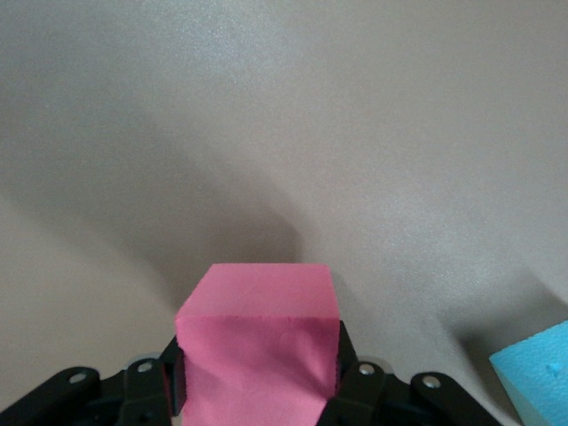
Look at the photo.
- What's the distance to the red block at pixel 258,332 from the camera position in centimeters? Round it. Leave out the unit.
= 12
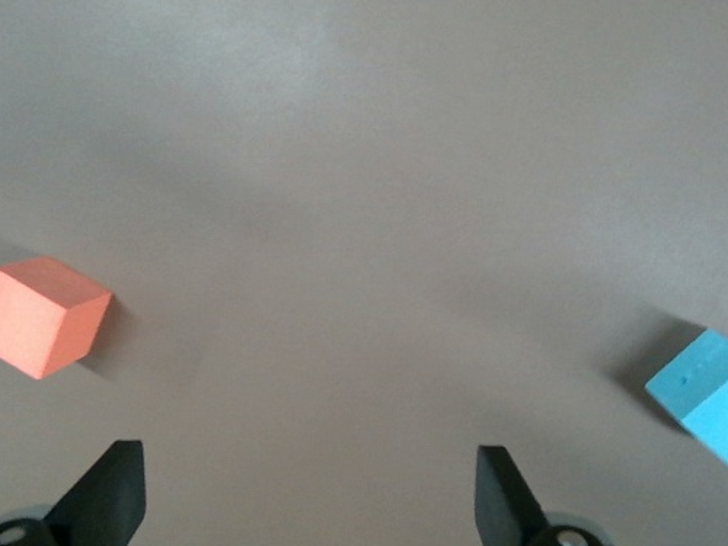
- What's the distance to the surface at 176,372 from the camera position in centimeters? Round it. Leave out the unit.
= 45
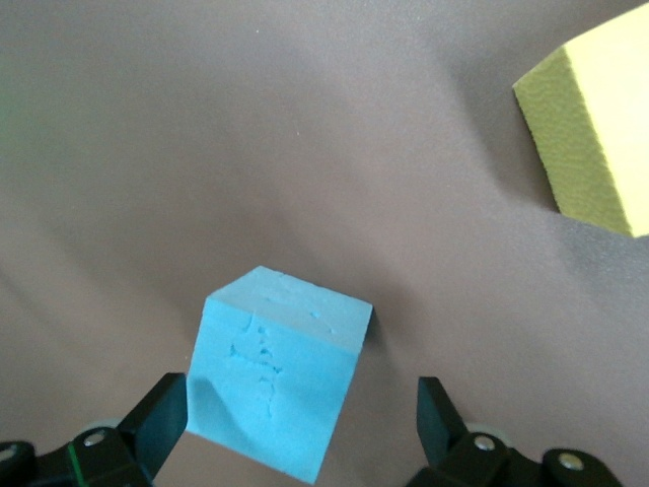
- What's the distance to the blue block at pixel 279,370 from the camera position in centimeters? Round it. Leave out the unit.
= 15
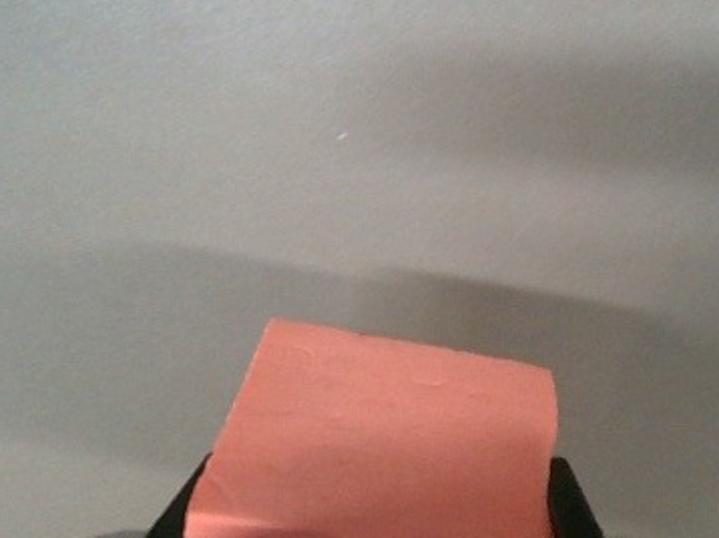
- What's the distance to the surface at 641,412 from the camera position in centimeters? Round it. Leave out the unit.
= 24
